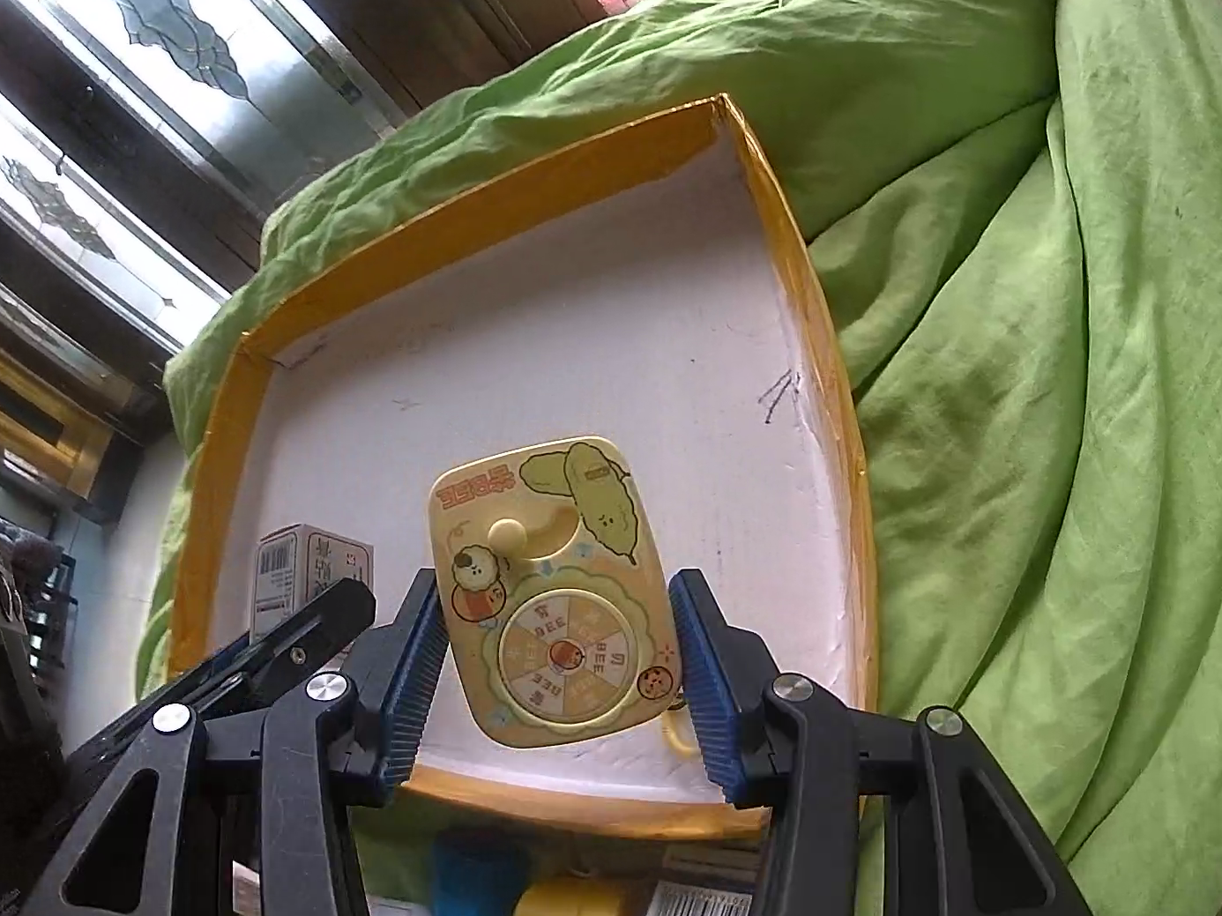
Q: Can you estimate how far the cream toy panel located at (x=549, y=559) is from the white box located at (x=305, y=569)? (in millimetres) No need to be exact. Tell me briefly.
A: Close to 111 millimeters.
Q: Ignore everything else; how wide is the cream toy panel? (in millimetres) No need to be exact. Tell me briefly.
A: Something like 45 millimeters.
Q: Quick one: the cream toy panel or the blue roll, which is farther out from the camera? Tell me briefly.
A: The blue roll is the farther one.
